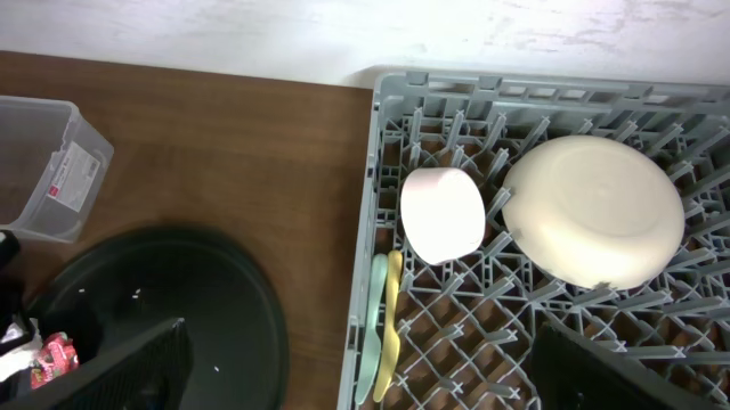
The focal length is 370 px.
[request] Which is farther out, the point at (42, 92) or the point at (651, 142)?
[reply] The point at (42, 92).
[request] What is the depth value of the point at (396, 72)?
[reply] 49.9 cm.
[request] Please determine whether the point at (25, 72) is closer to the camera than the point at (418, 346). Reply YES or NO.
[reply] NO.
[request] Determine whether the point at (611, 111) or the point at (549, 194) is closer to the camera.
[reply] The point at (549, 194).
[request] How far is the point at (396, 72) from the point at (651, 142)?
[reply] 36.3 cm.
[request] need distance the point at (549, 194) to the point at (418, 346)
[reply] 23.4 cm.
